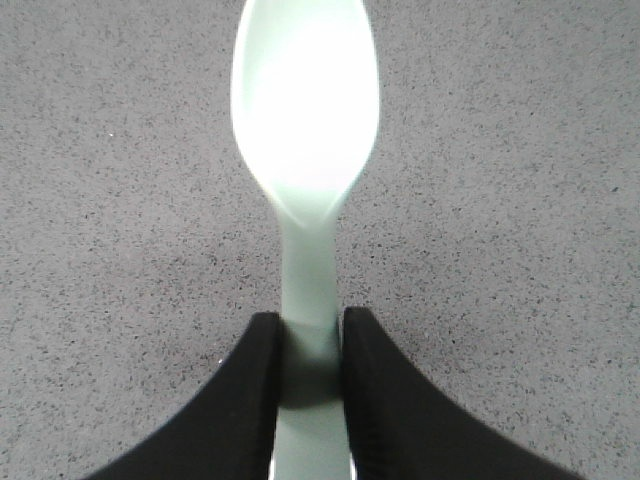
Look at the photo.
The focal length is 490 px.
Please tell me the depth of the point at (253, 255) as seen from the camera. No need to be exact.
~0.38 metres
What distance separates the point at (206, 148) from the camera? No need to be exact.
~0.41 metres
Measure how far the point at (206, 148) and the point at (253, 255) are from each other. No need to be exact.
~0.10 metres
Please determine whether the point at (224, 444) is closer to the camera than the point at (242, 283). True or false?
true
